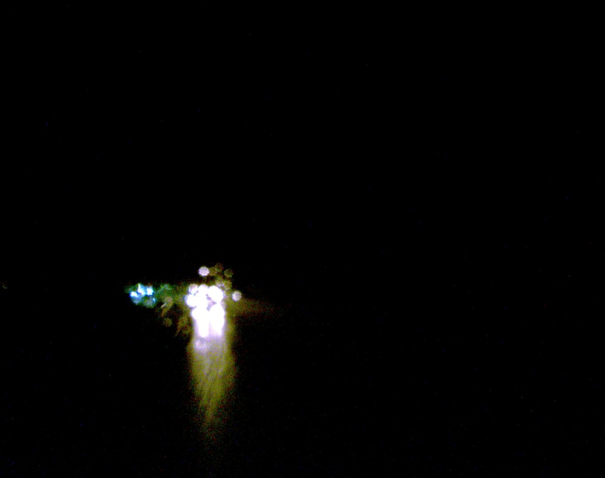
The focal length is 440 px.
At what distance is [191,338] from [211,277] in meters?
44.0

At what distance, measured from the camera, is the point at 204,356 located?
993 cm

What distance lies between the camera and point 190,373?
26.4 ft

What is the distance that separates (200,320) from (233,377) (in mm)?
12778

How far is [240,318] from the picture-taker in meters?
20.2

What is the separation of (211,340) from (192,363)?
362 centimetres

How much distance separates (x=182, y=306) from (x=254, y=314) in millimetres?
11992

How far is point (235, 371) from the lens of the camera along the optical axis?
8013 mm

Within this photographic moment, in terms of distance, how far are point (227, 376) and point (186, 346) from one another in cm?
451

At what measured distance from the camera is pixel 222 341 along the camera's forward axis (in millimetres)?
12117

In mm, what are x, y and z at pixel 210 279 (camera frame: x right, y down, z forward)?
(-11720, 5153, 55216)

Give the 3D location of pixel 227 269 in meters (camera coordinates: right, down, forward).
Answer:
(-8.84, 3.56, 51.21)

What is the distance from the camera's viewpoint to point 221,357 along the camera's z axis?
9.67 metres

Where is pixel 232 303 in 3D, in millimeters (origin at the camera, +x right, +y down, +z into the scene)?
(-5167, 4746, 32043)

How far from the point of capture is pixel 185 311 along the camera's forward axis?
25.7 meters

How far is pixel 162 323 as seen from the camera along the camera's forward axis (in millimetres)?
16097

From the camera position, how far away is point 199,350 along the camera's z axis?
35.6 feet

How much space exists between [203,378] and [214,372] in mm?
603
